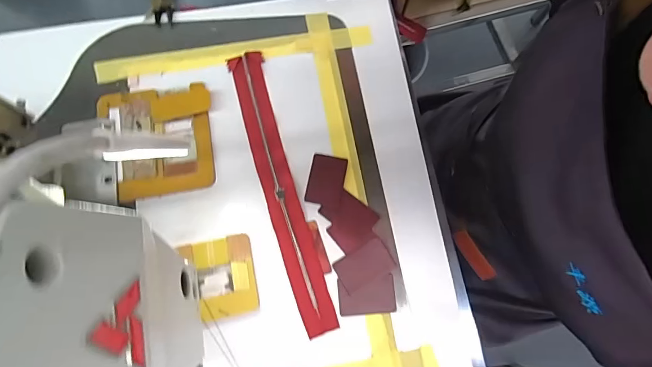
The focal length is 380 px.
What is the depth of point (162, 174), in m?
0.372
